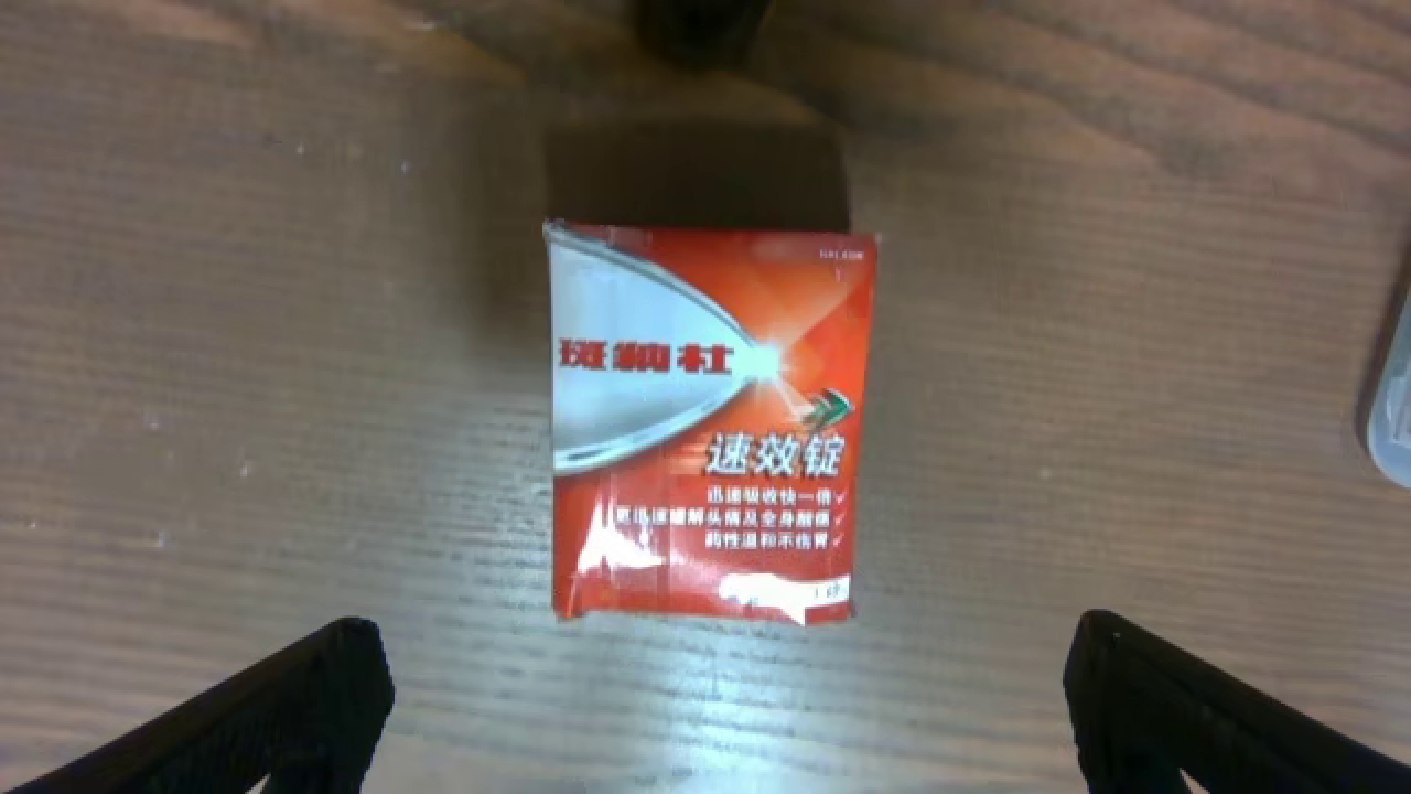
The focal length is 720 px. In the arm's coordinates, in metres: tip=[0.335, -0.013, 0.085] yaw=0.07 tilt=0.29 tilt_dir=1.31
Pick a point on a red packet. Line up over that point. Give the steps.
Red packet: pixel (711, 420)
Going straight down, the gripper lands at: (679, 507)
Offset right in the image ≈ 0.006 m
Offset up in the image ≈ 0.019 m
Image right, in the arm's axes = (cos(yaw), sin(yaw)) = (cos(0.07), sin(0.07)) = (0.998, 0.070)
Image up, in the arm's axes = (-sin(yaw), cos(yaw)) = (-0.070, 0.998)
Move = offset right × image right + offset up × image up = 0.006 × (0.998, 0.070) + 0.019 × (-0.070, 0.998) = (0.005, 0.019) m
Target = tip + move = (0.335, -0.013) + (0.005, 0.019) = (0.340, 0.006) m
Length of the move = √(0.005² + 0.019²) = 0.01965 m
Lined up to begin with (within 0.02 m)? 0.01965 < 0.02, so yes
